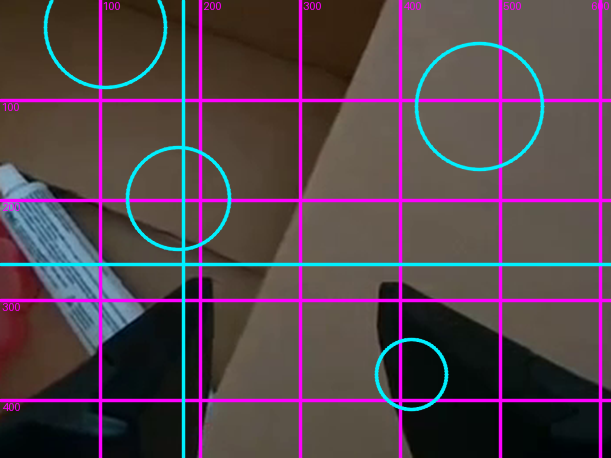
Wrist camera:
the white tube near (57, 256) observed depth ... 0.315 m.
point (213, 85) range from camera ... 0.375 m.
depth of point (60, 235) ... 0.318 m.
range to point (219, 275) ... 0.343 m.
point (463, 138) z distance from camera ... 0.202 m.
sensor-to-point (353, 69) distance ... 0.370 m.
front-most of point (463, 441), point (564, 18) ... Point (463, 441).
